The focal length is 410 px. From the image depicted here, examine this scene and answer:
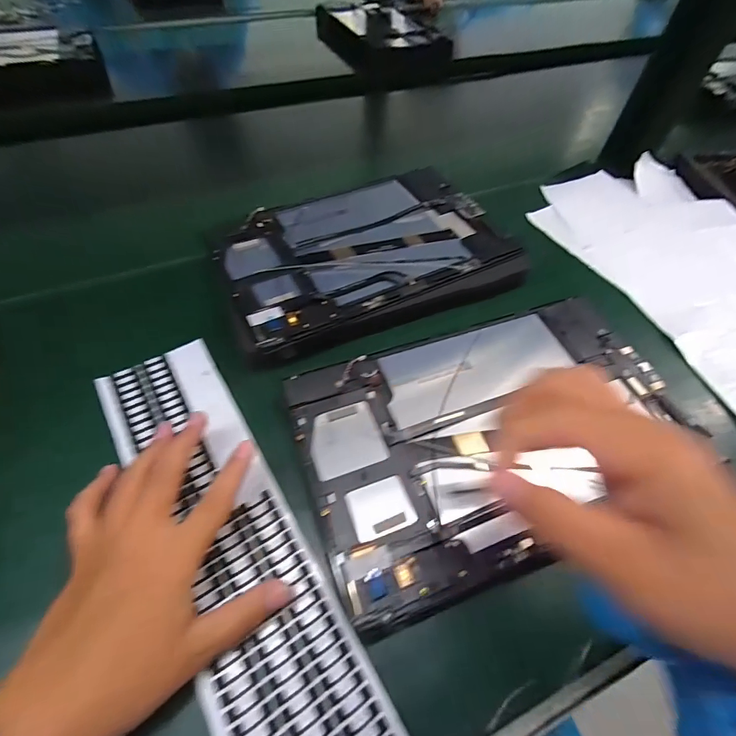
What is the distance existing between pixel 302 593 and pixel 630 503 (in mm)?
168

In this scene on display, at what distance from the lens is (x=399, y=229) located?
0.36 m

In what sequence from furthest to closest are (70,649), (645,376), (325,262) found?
(325,262)
(645,376)
(70,649)

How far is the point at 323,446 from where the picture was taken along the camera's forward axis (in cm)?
24.3

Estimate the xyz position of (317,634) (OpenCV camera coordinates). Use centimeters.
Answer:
(-2.6, 13.6, 20.8)

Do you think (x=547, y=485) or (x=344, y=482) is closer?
(x=547, y=485)

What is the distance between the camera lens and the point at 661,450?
0.408ft

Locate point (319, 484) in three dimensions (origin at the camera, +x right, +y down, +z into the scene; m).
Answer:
(-0.027, 0.065, 0.228)

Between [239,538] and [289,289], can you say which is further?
[289,289]

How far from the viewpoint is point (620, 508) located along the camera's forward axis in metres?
0.12

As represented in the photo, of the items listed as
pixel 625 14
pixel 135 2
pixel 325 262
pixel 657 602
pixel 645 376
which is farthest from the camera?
pixel 625 14

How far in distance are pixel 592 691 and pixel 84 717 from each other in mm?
223

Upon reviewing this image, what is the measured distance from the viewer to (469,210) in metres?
0.38

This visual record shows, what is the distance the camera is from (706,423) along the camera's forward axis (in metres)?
0.30

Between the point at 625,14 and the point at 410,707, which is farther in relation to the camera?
the point at 625,14

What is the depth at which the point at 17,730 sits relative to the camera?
0.15m

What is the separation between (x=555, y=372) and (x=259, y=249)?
26.6 cm

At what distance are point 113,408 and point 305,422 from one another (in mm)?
135

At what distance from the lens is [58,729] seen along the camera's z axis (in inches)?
5.99

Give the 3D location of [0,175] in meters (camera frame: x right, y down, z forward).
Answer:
(-0.903, -0.474, 1.001)

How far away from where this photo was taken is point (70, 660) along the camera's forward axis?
164mm

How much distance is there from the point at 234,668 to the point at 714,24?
61.6 centimetres

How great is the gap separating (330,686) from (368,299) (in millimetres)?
235
